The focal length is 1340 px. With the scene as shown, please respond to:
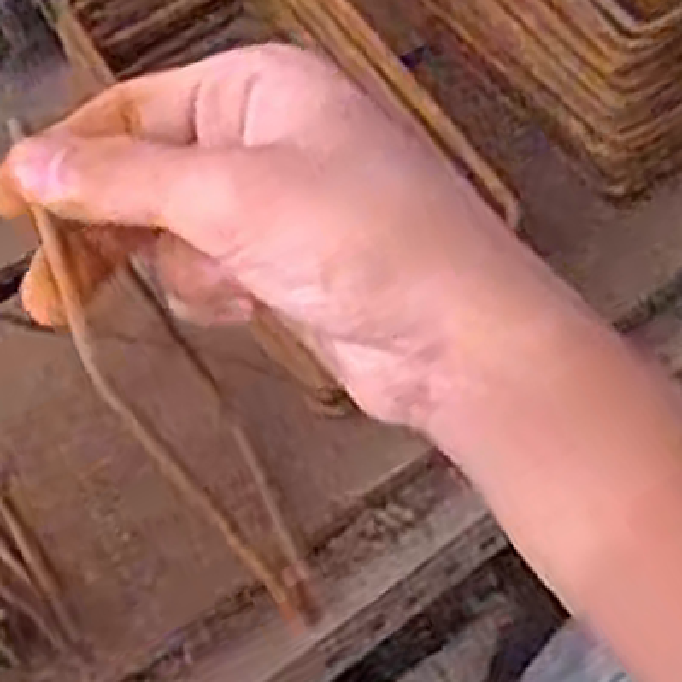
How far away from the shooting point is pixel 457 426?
33.6 centimetres

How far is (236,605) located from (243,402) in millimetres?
73

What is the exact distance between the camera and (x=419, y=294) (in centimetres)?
31.1

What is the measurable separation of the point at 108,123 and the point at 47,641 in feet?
0.694

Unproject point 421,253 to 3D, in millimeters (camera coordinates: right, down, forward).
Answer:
(19, -20, 310)

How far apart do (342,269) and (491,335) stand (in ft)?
0.126

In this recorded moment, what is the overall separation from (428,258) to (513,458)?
5.7 centimetres

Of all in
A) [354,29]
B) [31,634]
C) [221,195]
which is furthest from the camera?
[354,29]

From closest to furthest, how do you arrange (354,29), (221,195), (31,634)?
1. (221,195)
2. (31,634)
3. (354,29)

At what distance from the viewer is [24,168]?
0.334 metres

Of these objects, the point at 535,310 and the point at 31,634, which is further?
the point at 31,634

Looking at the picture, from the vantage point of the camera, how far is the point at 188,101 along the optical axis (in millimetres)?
351

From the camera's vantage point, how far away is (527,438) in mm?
326

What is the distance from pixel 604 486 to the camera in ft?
1.081

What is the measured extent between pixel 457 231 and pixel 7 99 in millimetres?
371

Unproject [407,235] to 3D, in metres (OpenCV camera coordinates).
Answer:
(0.015, -0.025, 0.310)

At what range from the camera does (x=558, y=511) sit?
0.337m

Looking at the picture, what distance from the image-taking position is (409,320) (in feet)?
1.022

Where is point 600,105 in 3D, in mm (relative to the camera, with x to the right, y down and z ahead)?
(110, -99, 555)

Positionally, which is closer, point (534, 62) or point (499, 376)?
point (499, 376)

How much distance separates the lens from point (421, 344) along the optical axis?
317 millimetres

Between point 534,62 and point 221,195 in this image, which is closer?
point 221,195
